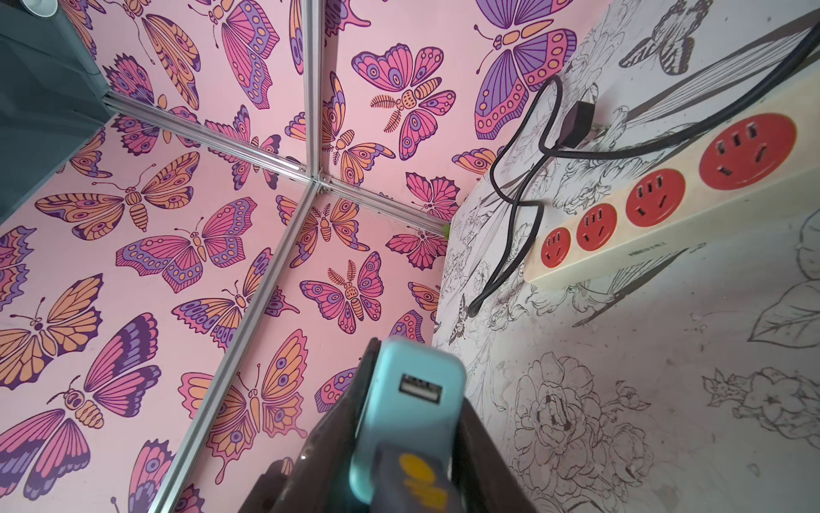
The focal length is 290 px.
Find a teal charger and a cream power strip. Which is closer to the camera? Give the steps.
Teal charger: at (414, 399), depth: about 8.1 cm
Cream power strip: at (744, 177), depth: about 14.5 cm
Comparison: 8.1 < 14.5
Closer to the camera: teal charger
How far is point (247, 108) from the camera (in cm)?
68.8
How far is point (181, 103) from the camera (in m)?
0.722
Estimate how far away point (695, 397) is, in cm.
16.0
